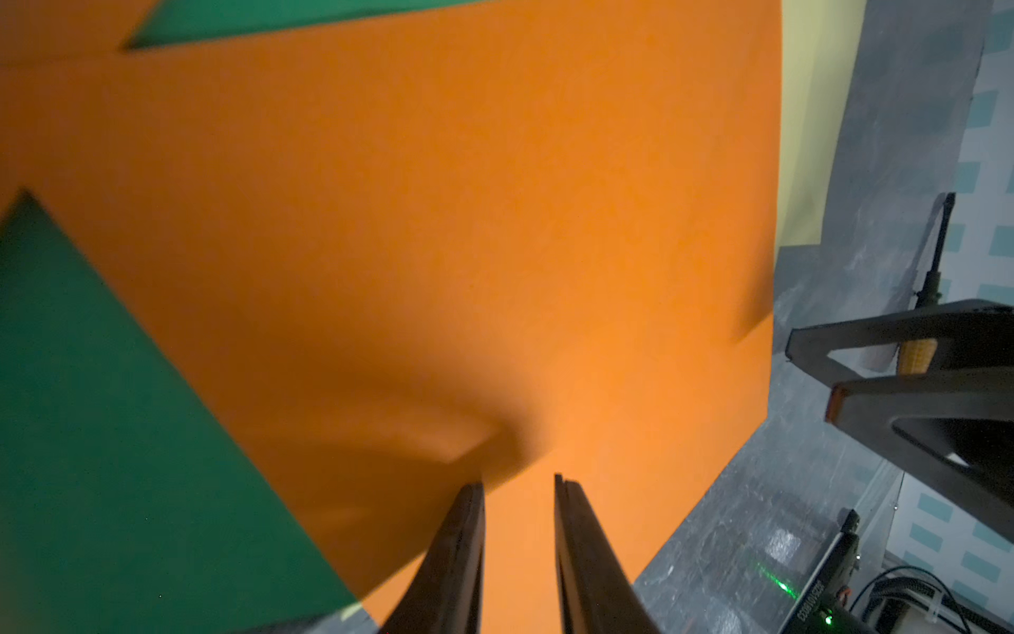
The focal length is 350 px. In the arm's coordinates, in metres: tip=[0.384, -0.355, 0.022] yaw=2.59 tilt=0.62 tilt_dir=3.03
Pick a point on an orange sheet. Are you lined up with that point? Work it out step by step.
Orange sheet: at (428, 227)
Where the gripper would land if it went straight down: (503, 496)
Gap right in the picture ≈ -0.018 m
Gap up in the picture ≈ 0.070 m
Picture right, in the arm's axes = (cos(yaw), sin(yaw)) = (cos(2.59), sin(2.59)) = (-0.852, 0.524)
Picture up, in the arm's axes = (-sin(yaw), cos(yaw)) = (-0.524, -0.852)
Move = gap right × picture right + gap up × picture up = -0.018 × (-0.852, 0.524) + 0.070 × (-0.524, -0.852) = (-0.021, -0.069) m
Goal = tip + move = (0.384, -0.355) + (-0.021, -0.069) = (0.363, -0.424) m
Distance to move = √((-0.021)² + (-0.069)²) = 0.072 m
Lined up (within 0.02 m)? 0.072 ≥ 0.02, so no
